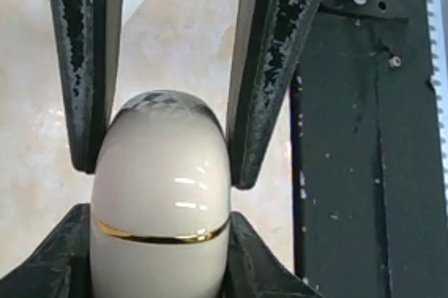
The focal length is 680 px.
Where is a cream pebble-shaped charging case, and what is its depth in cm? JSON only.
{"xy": [161, 172], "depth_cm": 10.3}
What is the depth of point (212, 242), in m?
0.103
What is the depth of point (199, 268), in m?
0.102
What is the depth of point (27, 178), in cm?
36.8
